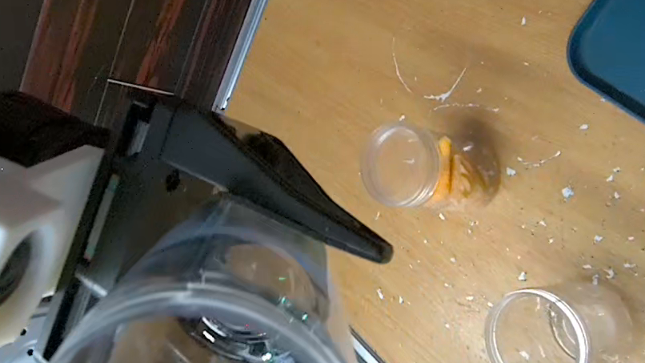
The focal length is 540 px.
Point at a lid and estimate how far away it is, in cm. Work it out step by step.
Location: (398, 168)
Opposite edges: (387, 205), (413, 127)
Apparent size = sqrt((413 - 387)^2 + (205 - 127)^2) = 82 px
Real size: about 6.2 cm
Distance = focal length * real size / apparent size = 540 * 6.2 / 82 = 40.8 cm
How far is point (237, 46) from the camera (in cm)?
82.0
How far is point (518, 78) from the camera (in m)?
0.494
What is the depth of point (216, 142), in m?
0.180
